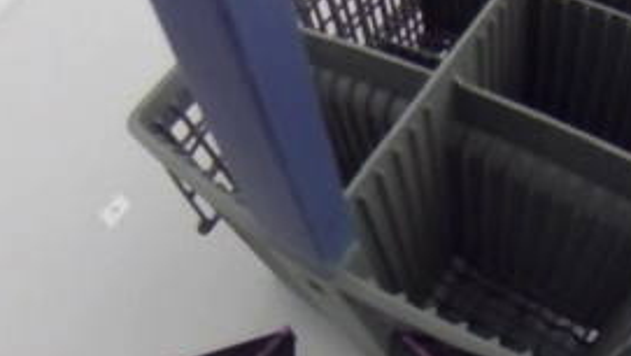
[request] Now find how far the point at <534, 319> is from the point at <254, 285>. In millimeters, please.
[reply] ~126 millimeters
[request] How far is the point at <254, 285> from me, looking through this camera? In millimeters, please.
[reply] ~242 millimeters
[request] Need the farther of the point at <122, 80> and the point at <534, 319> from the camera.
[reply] the point at <122, 80>
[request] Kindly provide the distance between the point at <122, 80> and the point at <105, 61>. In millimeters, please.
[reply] ~37 millimeters
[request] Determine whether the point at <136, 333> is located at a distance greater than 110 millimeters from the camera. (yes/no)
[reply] yes
